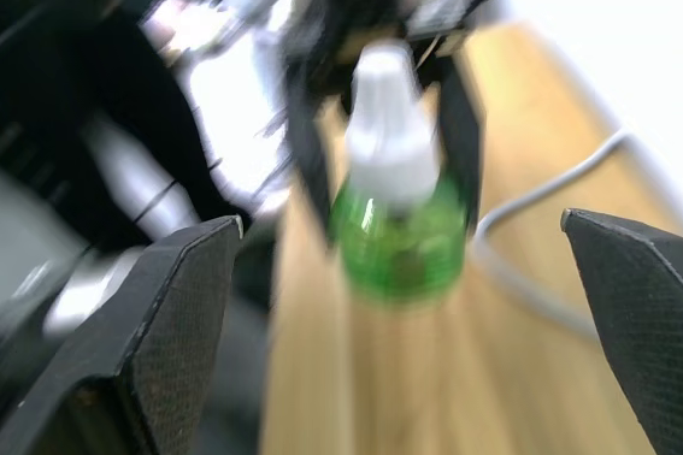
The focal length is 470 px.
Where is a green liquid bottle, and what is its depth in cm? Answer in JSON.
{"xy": [396, 210], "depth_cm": 13.8}
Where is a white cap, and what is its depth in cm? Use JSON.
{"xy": [392, 146], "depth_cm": 12.7}
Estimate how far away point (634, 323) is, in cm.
7.8
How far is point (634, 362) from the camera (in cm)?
7.8
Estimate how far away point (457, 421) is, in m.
0.260
